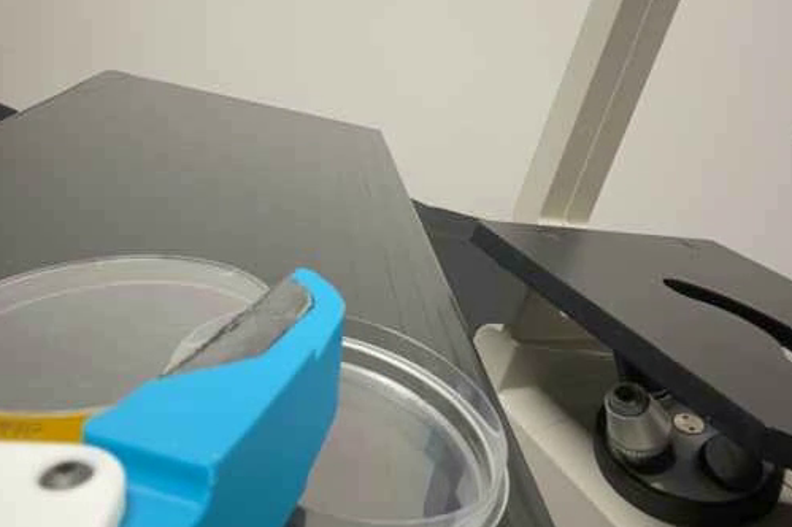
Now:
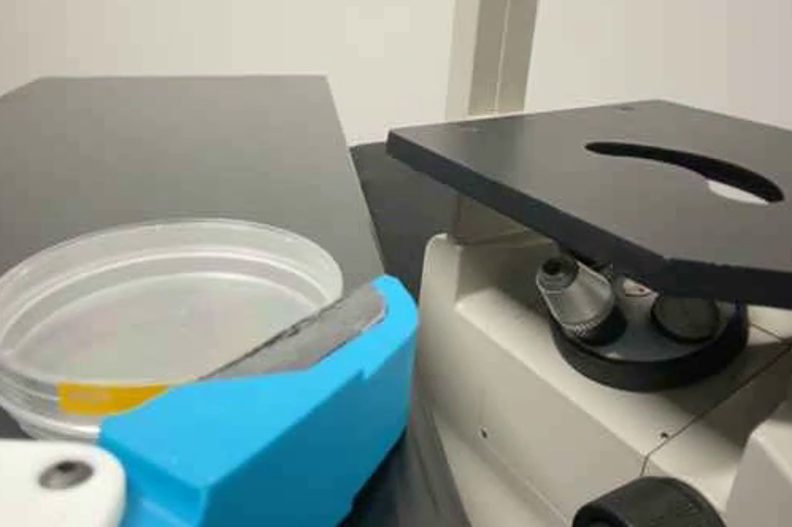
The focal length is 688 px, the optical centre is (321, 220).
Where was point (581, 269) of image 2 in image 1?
[651, 400]
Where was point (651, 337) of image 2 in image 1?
[697, 476]
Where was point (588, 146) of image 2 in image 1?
[666, 282]
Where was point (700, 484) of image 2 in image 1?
out of view
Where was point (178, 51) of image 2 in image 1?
[226, 66]
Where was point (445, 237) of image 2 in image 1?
[500, 328]
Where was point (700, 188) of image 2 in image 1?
[776, 352]
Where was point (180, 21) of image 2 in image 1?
[235, 39]
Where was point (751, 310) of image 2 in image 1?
[790, 473]
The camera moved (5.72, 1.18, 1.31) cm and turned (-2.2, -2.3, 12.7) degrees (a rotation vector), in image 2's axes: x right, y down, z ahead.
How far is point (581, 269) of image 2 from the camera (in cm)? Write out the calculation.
In image 1: (651, 400)
Lens distortion: small
Without the rotation = (651, 400) rotated by (2.2, 2.3, -12.7) degrees = (712, 295)
Parallax in x = 712 - 581 = 131 px
Pixels from centre = 712 - 321 = 391 px
Depth = (focal length * move right - pixels from centre * move ahead) / parallax = (688 * 5.72 - 391 * 1.31) / 131 = (3935.36 - 512.21) / 131 = 3423.15 / 131 = 26.1 cm
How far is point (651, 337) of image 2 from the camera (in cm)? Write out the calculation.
In image 1: (697, 476)
Lens distortion: small
Without the rotation = (697, 476) rotated by (2.2, 2.3, -12.7) degrees = (774, 360)
Parallax in x = 774 - 651 = 123 px
Pixels from centre = 774 - 321 = 453 px
Depth = (focal length * move right - pixels from centre * move ahead) / parallax = (688 * 5.72 - 453 * 1.31) / 123 = (3935.36 - 593.43) / 123 = 3341.93 / 123 = 27.2 cm
